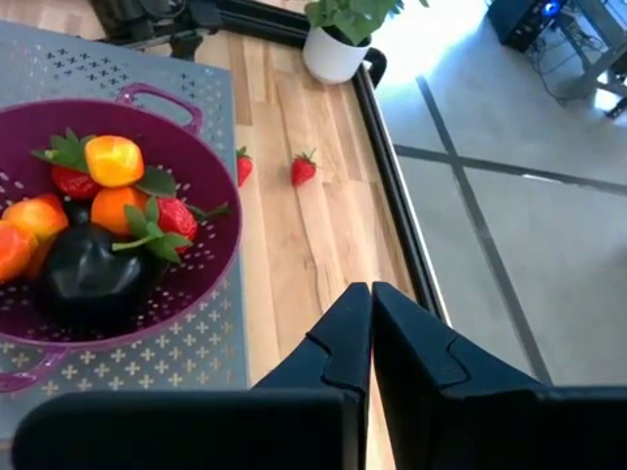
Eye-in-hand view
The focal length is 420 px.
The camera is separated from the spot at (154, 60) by 15.5 inches.
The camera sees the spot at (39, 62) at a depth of 13.7 inches.
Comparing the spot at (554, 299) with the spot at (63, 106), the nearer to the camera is the spot at (63, 106).
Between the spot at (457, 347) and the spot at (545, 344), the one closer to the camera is the spot at (457, 347).
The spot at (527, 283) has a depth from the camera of 76.0 inches.
